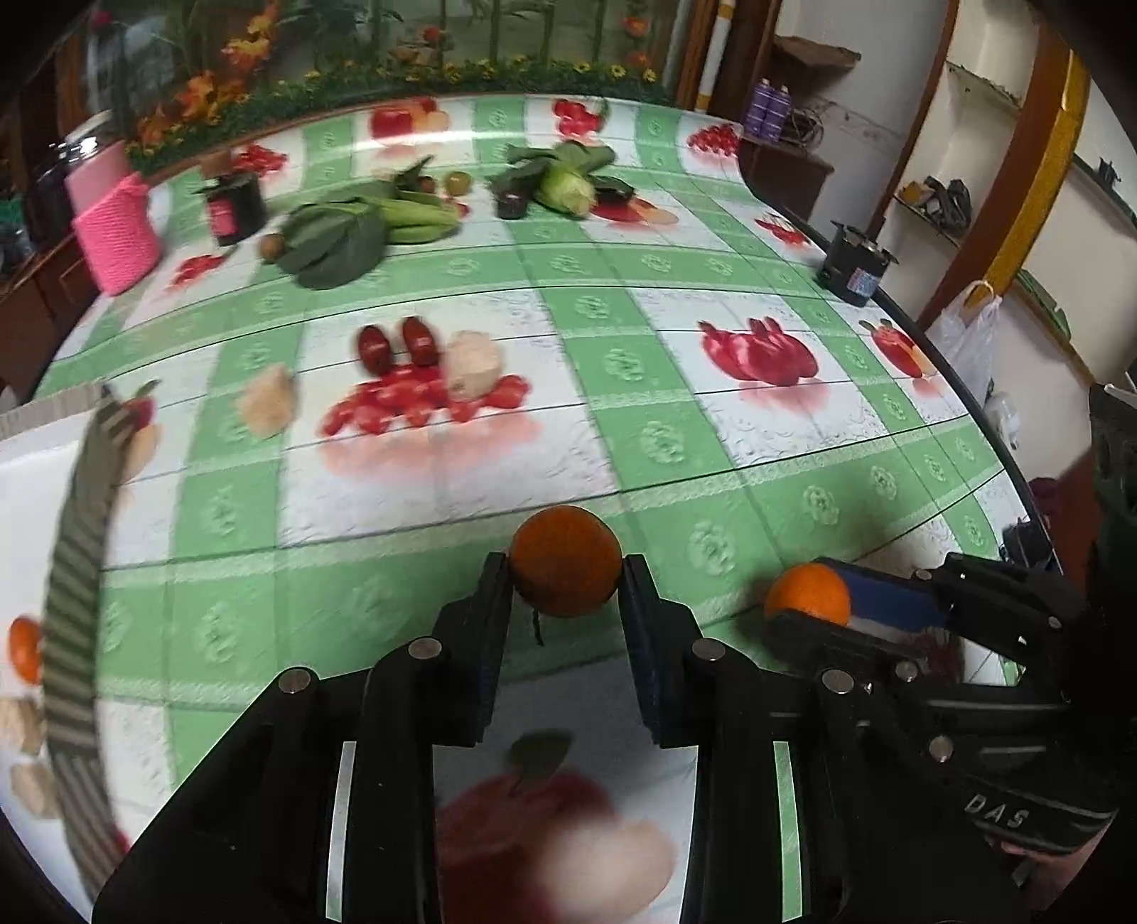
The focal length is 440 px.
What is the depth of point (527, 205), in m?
0.301
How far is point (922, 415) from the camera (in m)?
0.242
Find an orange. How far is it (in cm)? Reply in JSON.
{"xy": [811, 588], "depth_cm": 11.8}
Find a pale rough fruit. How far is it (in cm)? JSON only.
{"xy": [471, 360], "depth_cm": 17.6}
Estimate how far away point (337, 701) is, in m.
0.067
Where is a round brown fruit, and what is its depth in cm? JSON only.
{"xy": [566, 559], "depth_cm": 10.7}
